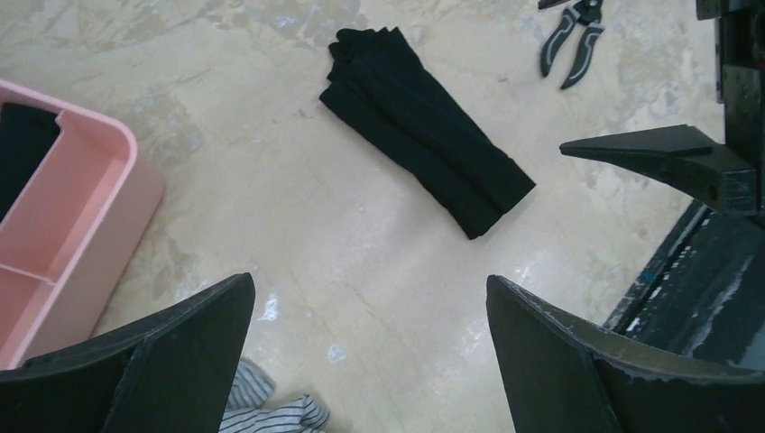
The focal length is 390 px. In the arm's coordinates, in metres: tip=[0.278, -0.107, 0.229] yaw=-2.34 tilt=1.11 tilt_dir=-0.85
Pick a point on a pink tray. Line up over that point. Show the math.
Pink tray: pixel (72, 225)
Going straight down, the gripper lands at: (342, 306)
Offset right in the picture ≈ -0.232 m
Offset up in the picture ≈ 0.065 m
Picture right, in the arm's axes = (cos(yaw), sin(yaw)) = (cos(-2.34), sin(-2.34)) = (-0.696, -0.718)
Picture up, in the arm's axes = (-sin(yaw), cos(yaw)) = (0.718, -0.696)
Move = offset right · picture right + offset up · picture up = -0.232 · (-0.696, -0.718) + 0.065 · (0.718, -0.696) = (0.208, 0.121) m
Target = tip + move = (0.278, -0.107) + (0.208, 0.121) = (0.486, 0.014) m
Length of the move = √(0.208² + 0.121²) = 0.241 m
Lined up before the move (within 0.02 m)? 0.241 ≥ 0.02, so no
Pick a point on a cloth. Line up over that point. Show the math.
Cloth: pixel (383, 95)
Going straight down, the gripper lands at: (342, 306)
Offset right in the picture ≈ 0.032 m
Offset up in the picture ≈ 0.199 m
Picture right, in the arm's axes = (cos(yaw), sin(yaw)) = (cos(-2.34), sin(-2.34)) = (-0.696, -0.718)
Picture up, in the arm's axes = (-sin(yaw), cos(yaw)) = (0.718, -0.696)
Move = offset right · picture right + offset up · picture up = 0.032 · (-0.696, -0.718) + 0.199 · (0.718, -0.696) = (0.121, -0.161) m
Target = tip + move = (0.278, -0.107) + (0.121, -0.161) = (0.399, -0.268) m
Length of the move = √(0.121² + (-0.161)²) = 0.201 m
Lined up before the move (within 0.02 m)? 0.201 ≥ 0.02, so no
